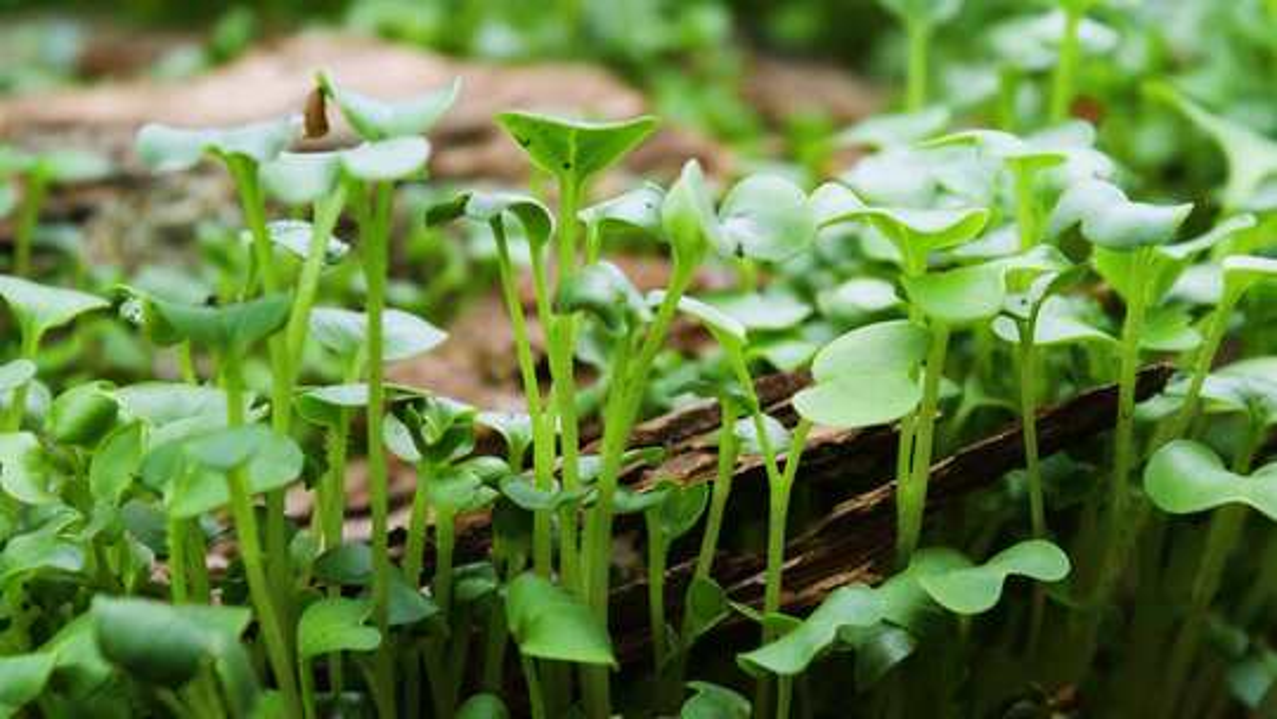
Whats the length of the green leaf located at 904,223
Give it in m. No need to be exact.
Approximately 0.02 m.

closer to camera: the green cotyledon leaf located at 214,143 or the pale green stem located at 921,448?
The green cotyledon leaf is the nearer one.

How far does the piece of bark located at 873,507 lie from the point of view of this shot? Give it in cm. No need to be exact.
Close to 30 cm.

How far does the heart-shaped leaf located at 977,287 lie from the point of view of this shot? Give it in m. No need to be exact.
Roughly 0.27 m.

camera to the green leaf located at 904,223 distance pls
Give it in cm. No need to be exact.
The camera is 27 cm from the green leaf located at 904,223.

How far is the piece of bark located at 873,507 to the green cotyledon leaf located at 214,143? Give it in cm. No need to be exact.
Close to 11 cm.

